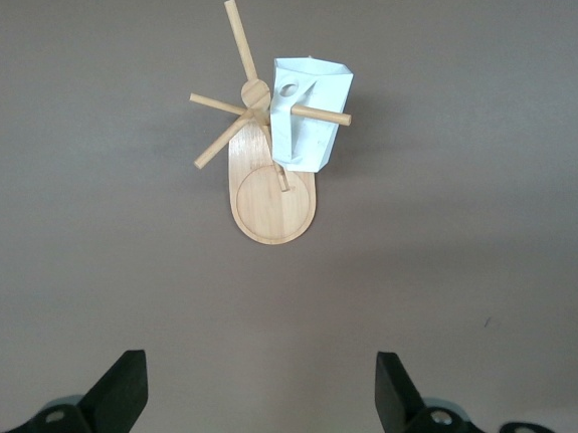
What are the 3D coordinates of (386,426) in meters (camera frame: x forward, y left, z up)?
(0.132, -0.034, -0.072)

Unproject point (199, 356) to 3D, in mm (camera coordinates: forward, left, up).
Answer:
(674, 157, -246)

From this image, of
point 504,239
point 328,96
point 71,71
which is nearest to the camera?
point 328,96

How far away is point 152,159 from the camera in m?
0.627

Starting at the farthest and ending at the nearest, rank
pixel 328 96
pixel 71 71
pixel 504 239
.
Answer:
pixel 504 239 → pixel 71 71 → pixel 328 96

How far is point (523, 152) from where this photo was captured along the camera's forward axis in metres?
0.630

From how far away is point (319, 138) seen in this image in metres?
0.399

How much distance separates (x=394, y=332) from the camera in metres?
0.669

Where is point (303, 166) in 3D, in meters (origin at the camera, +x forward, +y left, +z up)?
(0.417, -0.015, 0.053)

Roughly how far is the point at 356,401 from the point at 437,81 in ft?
1.834

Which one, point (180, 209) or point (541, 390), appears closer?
point (180, 209)

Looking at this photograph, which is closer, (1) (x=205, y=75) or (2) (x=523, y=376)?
(1) (x=205, y=75)

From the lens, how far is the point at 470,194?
63.8 centimetres

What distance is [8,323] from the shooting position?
0.661 metres

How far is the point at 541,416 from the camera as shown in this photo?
691 millimetres

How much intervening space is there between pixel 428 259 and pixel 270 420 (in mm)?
402

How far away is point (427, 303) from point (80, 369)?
619mm

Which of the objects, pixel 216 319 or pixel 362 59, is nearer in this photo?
pixel 362 59

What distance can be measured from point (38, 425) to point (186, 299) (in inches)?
22.79

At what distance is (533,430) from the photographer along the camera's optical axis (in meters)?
0.096

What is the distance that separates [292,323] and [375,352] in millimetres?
155

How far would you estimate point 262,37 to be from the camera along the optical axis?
23.79 inches

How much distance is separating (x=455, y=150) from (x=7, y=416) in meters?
0.910
